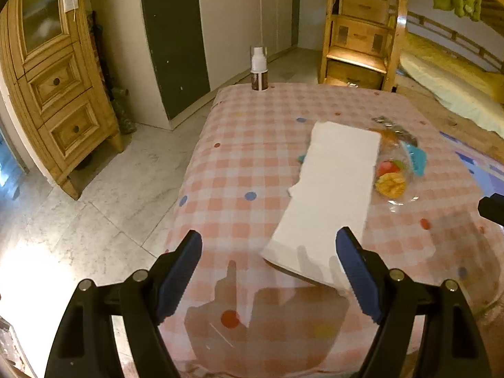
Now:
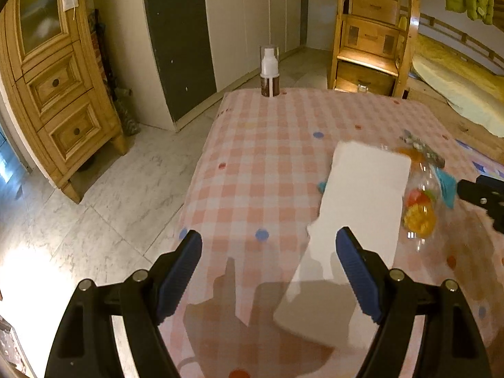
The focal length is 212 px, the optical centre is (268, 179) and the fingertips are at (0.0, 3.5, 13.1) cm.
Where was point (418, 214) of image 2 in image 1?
[389, 180]
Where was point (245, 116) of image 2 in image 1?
[236, 107]
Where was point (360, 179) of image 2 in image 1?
[335, 153]
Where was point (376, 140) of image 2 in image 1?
[352, 123]
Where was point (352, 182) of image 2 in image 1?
[327, 155]
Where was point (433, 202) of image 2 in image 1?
[403, 171]
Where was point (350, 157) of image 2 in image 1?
[325, 134]
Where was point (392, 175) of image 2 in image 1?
[363, 148]
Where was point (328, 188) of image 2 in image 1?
[306, 161]
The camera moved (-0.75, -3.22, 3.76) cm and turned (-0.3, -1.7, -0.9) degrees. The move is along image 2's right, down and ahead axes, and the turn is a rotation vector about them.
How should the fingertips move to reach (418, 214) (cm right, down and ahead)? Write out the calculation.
Match in image 1: (389, 180)
Lens distortion: too large to triangulate
Depth by eye ≈ 17.3 cm
Right of the camera ≈ 15.2 cm
Down from the camera ≈ 3.5 cm
From the fingertips = (right, down, depth) - fingertips = (15.2, 3.5, 17.3) - (0.0, 3.5, 13.1) = (15.2, 0.0, 4.2) cm
Between the fingers? no
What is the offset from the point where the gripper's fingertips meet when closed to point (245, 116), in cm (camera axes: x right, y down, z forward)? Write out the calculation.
Match in image 1: (236, 107)
Lens distortion: too large to triangulate
Depth by eye ≈ 31.6 cm
Right of the camera ≈ -3.6 cm
Down from the camera ≈ -9.8 cm
From the fingertips = (right, down, depth) - fingertips = (-3.6, -9.8, 31.6) - (0.0, 3.5, 13.1) = (-3.6, -13.3, 18.5) cm
Between the fingers? no
